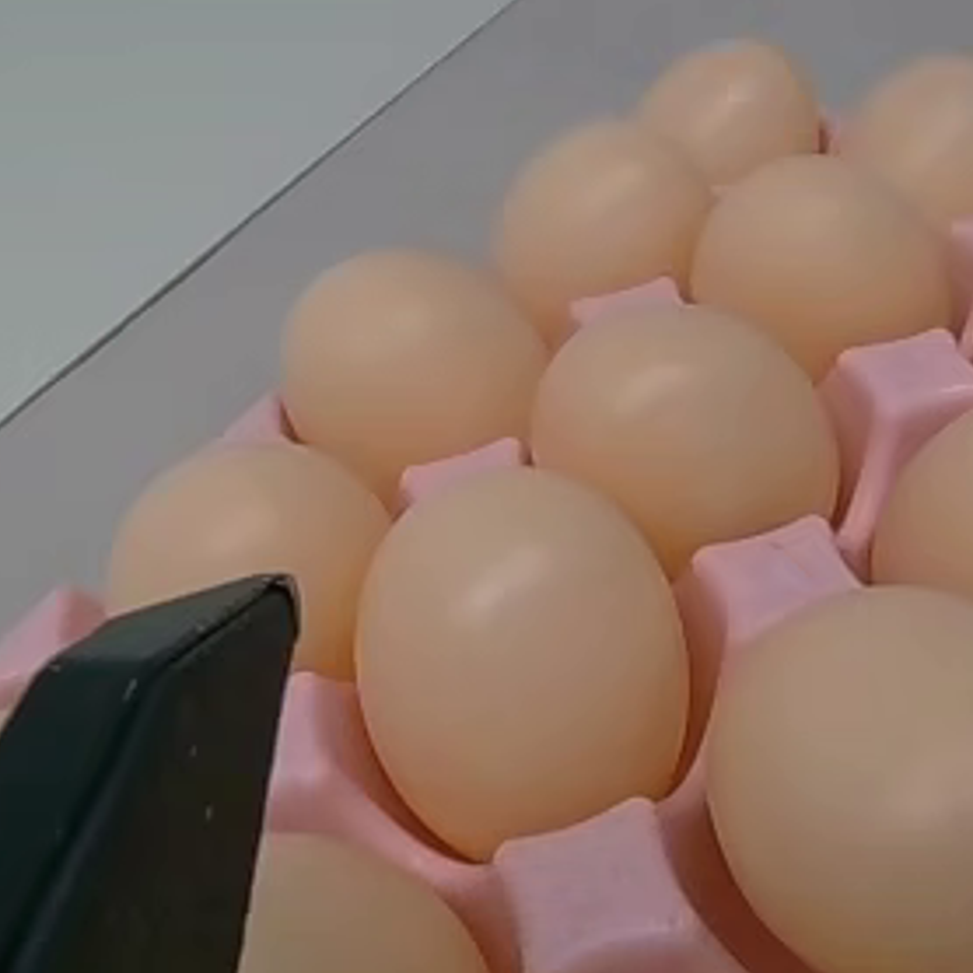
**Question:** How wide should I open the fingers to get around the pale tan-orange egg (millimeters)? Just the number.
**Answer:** 36

